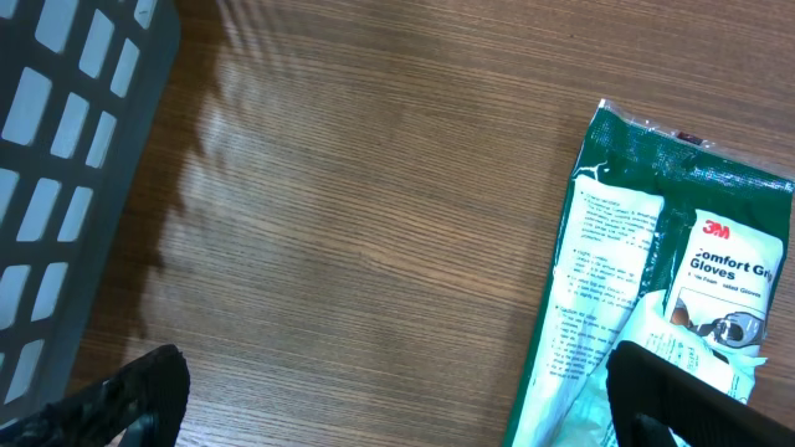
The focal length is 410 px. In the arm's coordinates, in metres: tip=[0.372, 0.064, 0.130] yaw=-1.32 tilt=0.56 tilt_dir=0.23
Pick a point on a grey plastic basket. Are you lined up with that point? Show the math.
Grey plastic basket: pixel (87, 49)
Where the gripper would land: (393, 306)
Offset right in the image ≈ -0.128 m
Offset up in the image ≈ 0.112 m
Image right, in the arm's axes = (cos(yaw), sin(yaw)) = (cos(-1.32), sin(-1.32)) = (0.248, -0.969)
Image up, in the arm's axes = (-sin(yaw), cos(yaw)) = (0.969, 0.248)
Move = offset right * image right + offset up * image up = -0.128 * (0.248, -0.969) + 0.112 * (0.969, 0.248) = (0.077, 0.152) m
New position = tip + move = (0.372, 0.064) + (0.077, 0.152) = (0.449, 0.216) m
Distance to move = sqrt(0.077^2 + 0.152^2) = 0.170 m
Lined up (within 0.02 m)? 0.170 >= 0.02, so no
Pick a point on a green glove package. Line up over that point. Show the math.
Green glove package: pixel (675, 230)
Where the gripper would land: (393, 306)
Offset right in the image ≈ 0.162 m
Offset up in the image ≈ 0.045 m
Image right, in the arm's axes = (cos(yaw), sin(yaw)) = (cos(-1.32), sin(-1.32)) = (0.248, -0.969)
Image up, in the arm's axes = (-sin(yaw), cos(yaw)) = (0.969, 0.248)
Move = offset right * image right + offset up * image up = 0.162 * (0.248, -0.969) + 0.045 * (0.969, 0.248) = (0.084, -0.146) m
New position = tip + move = (0.372, 0.064) + (0.084, -0.146) = (0.456, -0.082) m
Distance to move = sqrt(0.084^2 + (-0.146)^2) = 0.168 m
Lined up before moving (within 0.02 m)? 0.168 >= 0.02, so no
